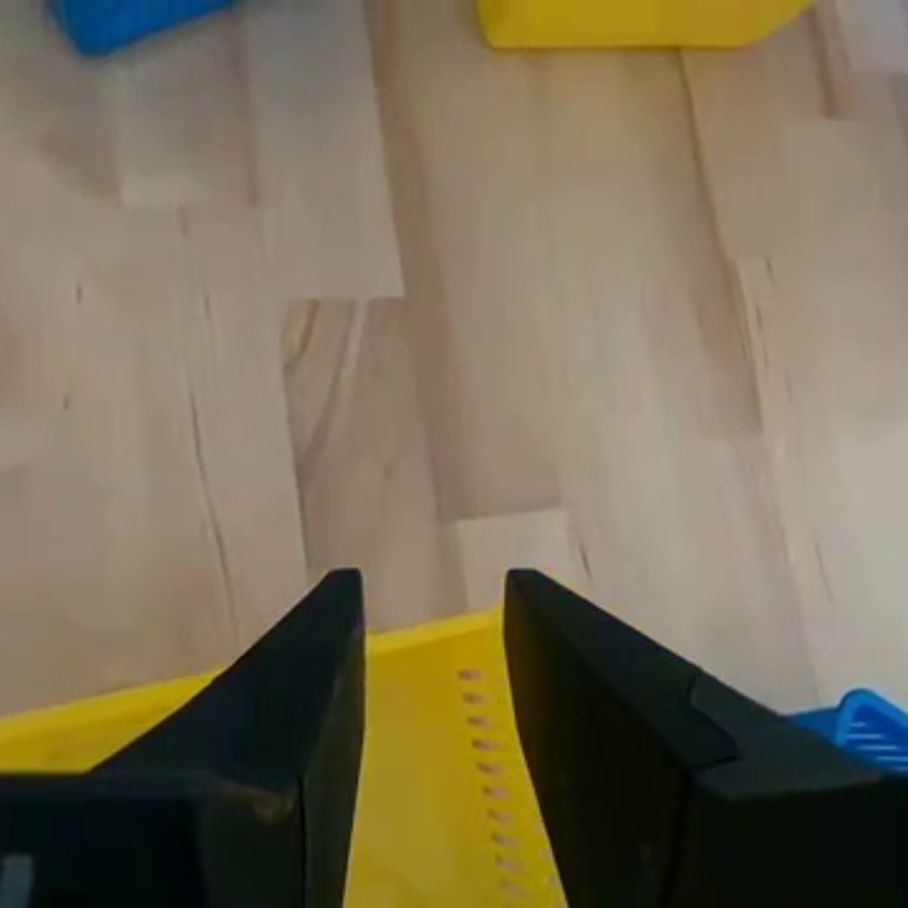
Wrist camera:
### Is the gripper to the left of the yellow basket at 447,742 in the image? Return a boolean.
True

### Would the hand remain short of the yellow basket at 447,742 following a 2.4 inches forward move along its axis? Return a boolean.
True

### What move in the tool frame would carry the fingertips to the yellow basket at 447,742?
Right by 0.6 inches, down by 4.5 inches, forward by 4.4 inches

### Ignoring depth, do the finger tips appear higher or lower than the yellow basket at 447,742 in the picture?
Higher

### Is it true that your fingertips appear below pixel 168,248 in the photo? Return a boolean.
True

